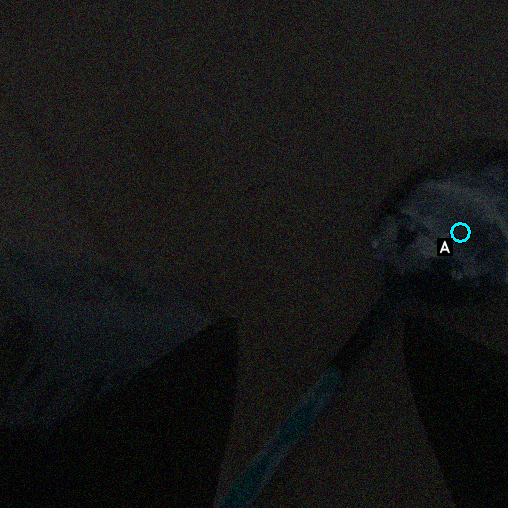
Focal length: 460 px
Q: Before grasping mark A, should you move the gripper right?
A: Yes.
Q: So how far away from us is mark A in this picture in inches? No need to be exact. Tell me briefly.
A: Mark A has a depth from the camera of 4 inches.
